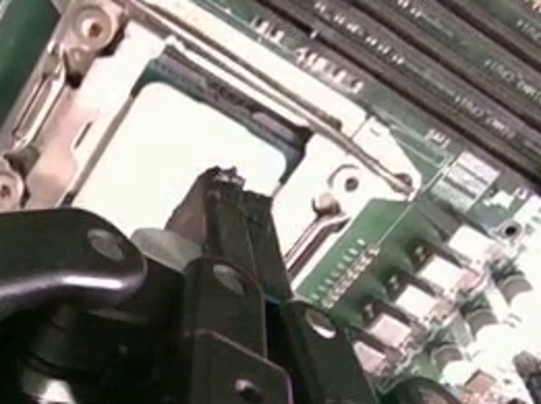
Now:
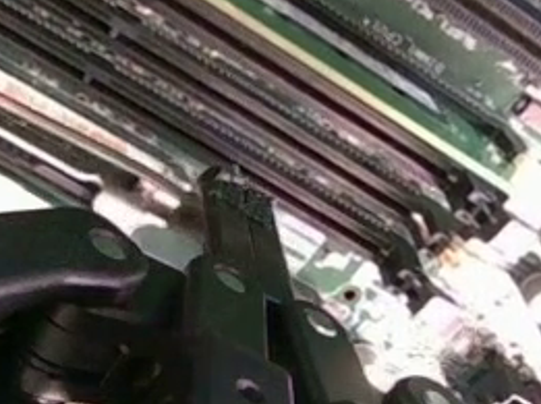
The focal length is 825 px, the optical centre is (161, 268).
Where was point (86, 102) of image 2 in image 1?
[302, 57]
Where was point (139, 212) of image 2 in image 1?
[343, 154]
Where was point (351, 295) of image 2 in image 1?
[512, 230]
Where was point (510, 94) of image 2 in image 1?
out of view
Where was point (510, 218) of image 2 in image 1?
out of view
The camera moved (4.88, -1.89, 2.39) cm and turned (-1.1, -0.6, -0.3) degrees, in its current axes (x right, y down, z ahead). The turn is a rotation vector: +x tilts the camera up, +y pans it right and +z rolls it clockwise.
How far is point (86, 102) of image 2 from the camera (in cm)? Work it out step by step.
Match in image 1: (302, 57)
Lens distortion: small
With the camera's turn undone = (302, 57) rotated by (1.1, 0.6, 0.3) degrees = (313, 40)
Shift in x = 313 - 86 = 227 px
Pixels from centre = 313 - 161 = 152 px
Depth = (focal length × move right - pixels from centre × move ahead) / shift = (825 × 4.88 - 152 × 2.39) / 227 = (4026 - 363.28) / 227 = 3662.72 / 227 = 16.1 cm
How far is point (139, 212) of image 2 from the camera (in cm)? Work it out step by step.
Match in image 1: (343, 154)
Lens distortion: small
With the camera's turn undone = (343, 154) rotated by (1.1, 0.6, 0.3) degrees = (353, 139)
Shift in x = 353 - 139 = 214 px
Pixels from centre = 353 - 161 = 192 px
Depth = (focal length × move right - pixels from centre × move ahead) / shift = (825 × 4.88 - 192 × 2.39) / 214 = (4026 - 458.88) / 214 = 3567.12 / 214 = 16.7 cm
